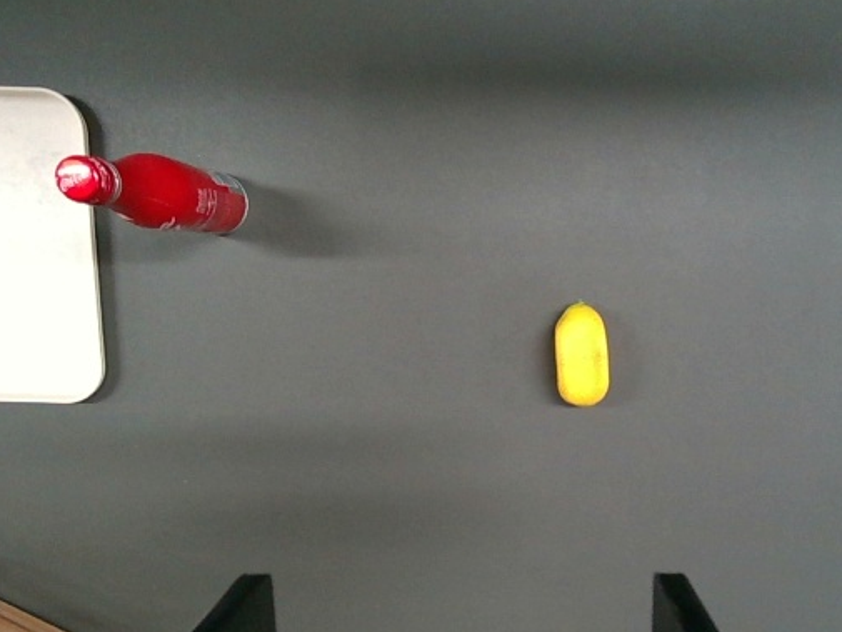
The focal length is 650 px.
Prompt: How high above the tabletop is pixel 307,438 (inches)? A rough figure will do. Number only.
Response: 0

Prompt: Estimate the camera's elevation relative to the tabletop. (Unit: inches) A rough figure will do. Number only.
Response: 22

